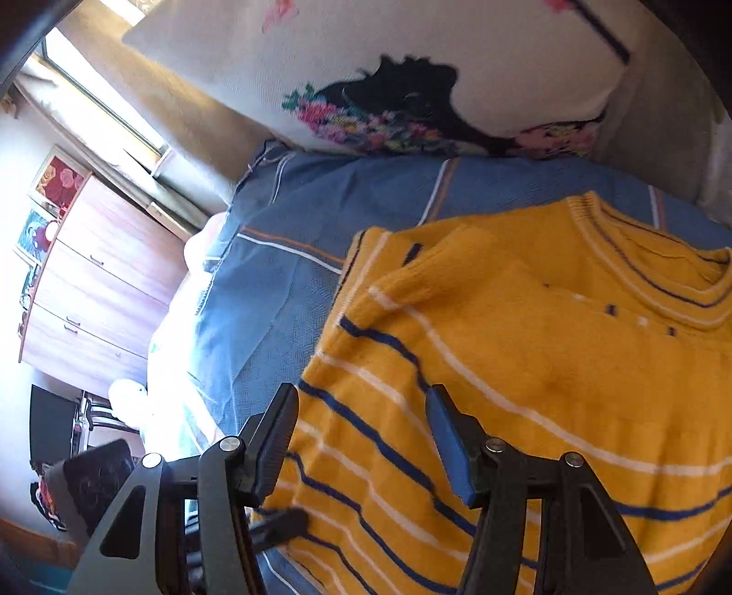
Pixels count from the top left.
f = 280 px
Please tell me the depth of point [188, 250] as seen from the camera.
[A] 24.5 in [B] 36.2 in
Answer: B
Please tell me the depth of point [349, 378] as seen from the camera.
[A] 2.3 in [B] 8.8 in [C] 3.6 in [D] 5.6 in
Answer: D
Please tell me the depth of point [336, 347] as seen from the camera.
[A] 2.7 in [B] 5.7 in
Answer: B
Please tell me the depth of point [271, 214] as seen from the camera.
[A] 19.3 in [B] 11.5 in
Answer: B
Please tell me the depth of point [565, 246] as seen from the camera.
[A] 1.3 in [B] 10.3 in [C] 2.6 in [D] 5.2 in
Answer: D
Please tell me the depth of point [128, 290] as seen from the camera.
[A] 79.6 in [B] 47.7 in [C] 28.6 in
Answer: B
